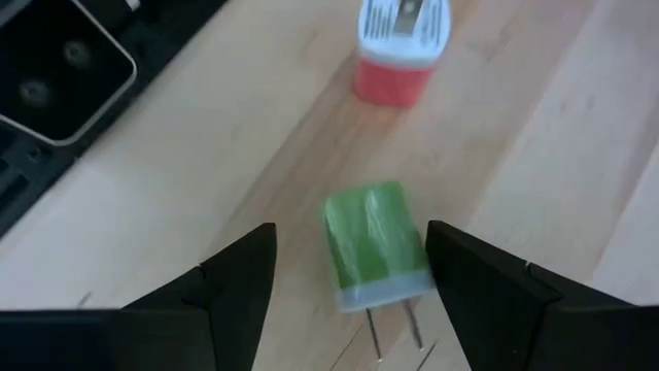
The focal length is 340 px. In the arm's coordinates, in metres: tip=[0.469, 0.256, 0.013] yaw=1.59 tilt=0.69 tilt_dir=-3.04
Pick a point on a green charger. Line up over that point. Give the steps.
Green charger: at (373, 245)
Spot straight below the gripper: (360, 239)
Gap right in the image ≈ 0.003 m
Gap up in the image ≈ -0.004 m
Image right, in the arm's axes = (cos(yaw), sin(yaw)) = (cos(1.59), sin(1.59)) = (-0.019, 1.000)
Image up, in the arm's axes = (-sin(yaw), cos(yaw)) = (-1.000, -0.019)
Move = gap right · image right + gap up · image up = 0.003 · (-0.019, 1.000) + (-0.004) · (-1.000, -0.019) = (0.004, 0.003) m
Goal = tip + move = (0.469, 0.256) + (0.004, 0.003) = (0.473, 0.259) m
Distance to move = √(0.004² + 0.003²) = 0.005 m
Lined up before the move (within 0.02 m)? 0.005 < 0.02, so yes
